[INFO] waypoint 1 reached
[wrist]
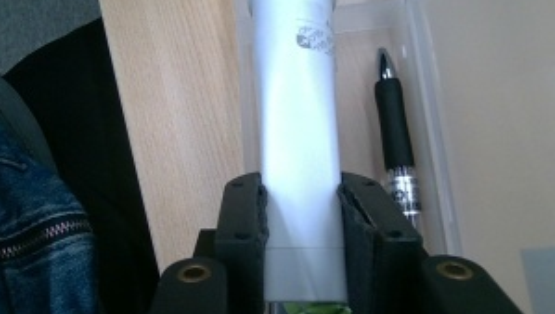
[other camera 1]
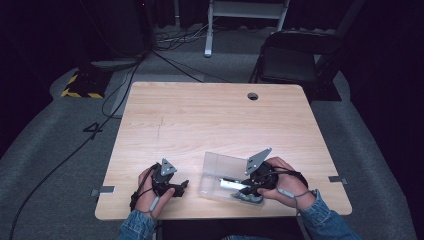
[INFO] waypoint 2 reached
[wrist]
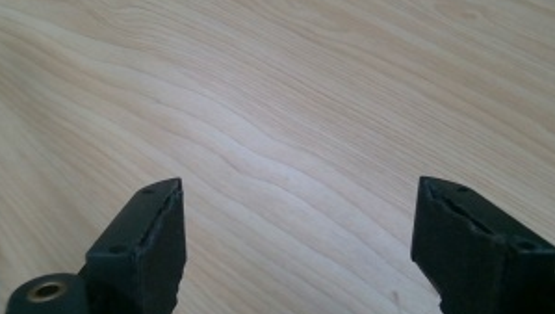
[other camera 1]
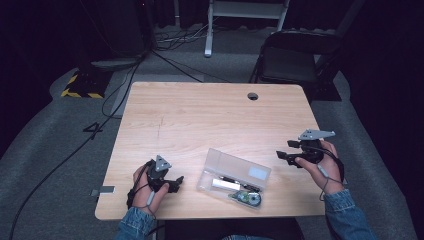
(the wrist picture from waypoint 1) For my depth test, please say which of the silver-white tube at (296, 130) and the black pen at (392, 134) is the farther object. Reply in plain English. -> The black pen, by depth.
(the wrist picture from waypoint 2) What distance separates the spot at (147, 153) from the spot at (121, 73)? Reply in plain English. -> It's about 6.5 centimetres.
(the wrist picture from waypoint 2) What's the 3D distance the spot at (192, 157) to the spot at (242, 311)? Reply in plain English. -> roughly 8.5 centimetres
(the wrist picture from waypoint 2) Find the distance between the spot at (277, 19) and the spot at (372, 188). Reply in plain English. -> Roughly 13.8 centimetres.
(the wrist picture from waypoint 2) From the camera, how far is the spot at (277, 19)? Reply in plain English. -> It's 27.6 centimetres away.
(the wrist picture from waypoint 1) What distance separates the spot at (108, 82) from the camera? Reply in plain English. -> The spot at (108, 82) sits about 27.8 centimetres away.
